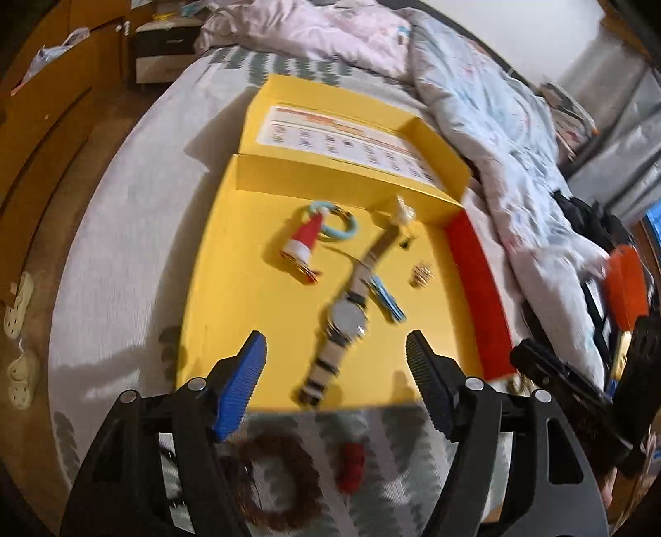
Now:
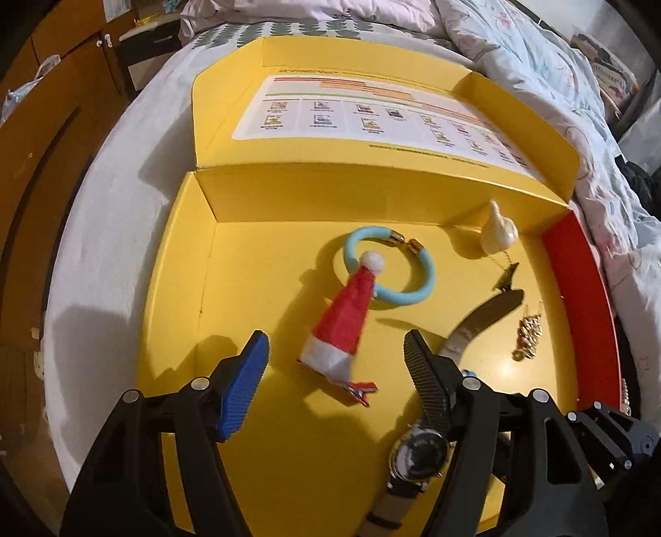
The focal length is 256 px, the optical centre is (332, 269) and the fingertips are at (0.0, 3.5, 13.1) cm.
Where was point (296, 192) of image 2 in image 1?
[287, 177]
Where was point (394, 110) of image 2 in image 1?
[348, 140]
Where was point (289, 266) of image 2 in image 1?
[277, 216]
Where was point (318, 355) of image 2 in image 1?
[292, 246]
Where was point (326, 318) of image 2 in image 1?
[297, 233]
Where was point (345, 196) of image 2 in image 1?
[312, 184]
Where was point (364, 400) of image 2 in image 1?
[314, 277]
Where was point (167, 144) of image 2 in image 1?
[204, 134]
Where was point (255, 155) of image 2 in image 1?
[270, 153]
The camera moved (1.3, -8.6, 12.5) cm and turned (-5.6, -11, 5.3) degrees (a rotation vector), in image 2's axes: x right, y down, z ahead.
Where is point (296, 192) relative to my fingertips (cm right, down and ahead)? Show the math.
In image 1: (287, 177)
Lens distortion: too large to triangulate
Depth ≈ 15.5 cm
Right of the camera = (x - centre x) * depth / focal length = (296 - 332) * 15.5 / 256 = -2.2 cm
Down from the camera = (y - centre y) * depth / focal length = (192 - 269) * 15.5 / 256 = -4.7 cm
Offset = (right, down, depth) - fingertips = (-2.2, -4.7, 15.5) - (0.0, 3.5, 13.1) = (-2.2, -8.2, 2.4) cm
Is that point where the fingertips would close? no
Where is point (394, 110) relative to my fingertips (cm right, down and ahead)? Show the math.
In image 1: (348, 140)
Lens distortion: too large to triangulate
Depth ≈ 19.3 cm
Right of the camera ≈ 5.6 cm
Down from the camera ≈ -14.3 cm
Offset = (right, down, depth) - fingertips = (5.6, -14.3, 19.3) - (0.0, 3.5, 13.1) = (5.6, -17.8, 6.2) cm
Is that point where the fingertips would close? no
